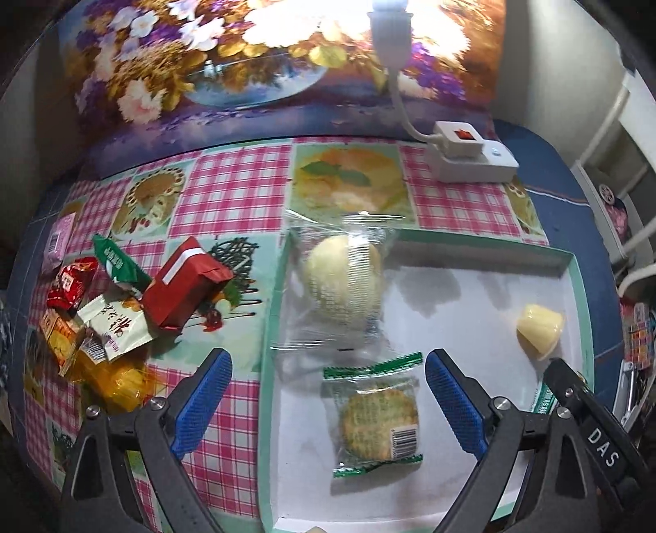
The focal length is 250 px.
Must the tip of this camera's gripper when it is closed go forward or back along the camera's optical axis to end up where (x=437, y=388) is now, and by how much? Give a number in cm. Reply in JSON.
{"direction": "back", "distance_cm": 3.4}

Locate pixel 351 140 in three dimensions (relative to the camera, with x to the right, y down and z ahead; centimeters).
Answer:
(2.9, -16.5, 26.1)

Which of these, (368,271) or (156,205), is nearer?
(368,271)

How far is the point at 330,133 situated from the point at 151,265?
248 mm

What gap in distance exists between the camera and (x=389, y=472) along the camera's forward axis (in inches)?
5.54

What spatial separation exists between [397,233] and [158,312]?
19.7cm

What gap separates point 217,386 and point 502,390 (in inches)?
8.13

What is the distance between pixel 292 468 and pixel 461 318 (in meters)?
0.17

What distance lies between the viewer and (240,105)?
8.94 inches

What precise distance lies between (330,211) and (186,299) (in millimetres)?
146

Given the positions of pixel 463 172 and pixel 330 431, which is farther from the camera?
pixel 463 172

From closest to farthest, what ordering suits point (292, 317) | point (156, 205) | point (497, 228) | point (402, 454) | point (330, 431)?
point (402, 454), point (330, 431), point (292, 317), point (497, 228), point (156, 205)

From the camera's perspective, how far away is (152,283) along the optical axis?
178mm

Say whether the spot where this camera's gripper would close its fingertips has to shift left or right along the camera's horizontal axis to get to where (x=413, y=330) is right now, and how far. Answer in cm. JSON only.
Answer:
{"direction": "right", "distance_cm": 6.5}

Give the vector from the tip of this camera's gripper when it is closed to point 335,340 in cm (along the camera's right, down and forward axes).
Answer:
(0.5, 0.0, 1.9)

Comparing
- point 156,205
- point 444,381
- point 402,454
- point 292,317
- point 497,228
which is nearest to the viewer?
point 444,381

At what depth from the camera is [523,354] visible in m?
0.17

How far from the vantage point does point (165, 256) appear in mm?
214

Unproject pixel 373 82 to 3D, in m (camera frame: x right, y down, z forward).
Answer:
(0.050, -0.214, 0.204)

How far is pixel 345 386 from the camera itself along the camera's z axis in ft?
0.55

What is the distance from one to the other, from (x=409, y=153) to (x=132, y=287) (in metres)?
0.32

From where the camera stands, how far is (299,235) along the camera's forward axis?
0.17 m

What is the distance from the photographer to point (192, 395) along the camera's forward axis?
75mm

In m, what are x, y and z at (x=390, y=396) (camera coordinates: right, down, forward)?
(0.040, 0.072, 0.144)

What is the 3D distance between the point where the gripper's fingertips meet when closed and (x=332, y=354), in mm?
48

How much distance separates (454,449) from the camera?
0.14 m

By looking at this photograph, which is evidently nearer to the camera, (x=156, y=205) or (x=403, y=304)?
(x=403, y=304)
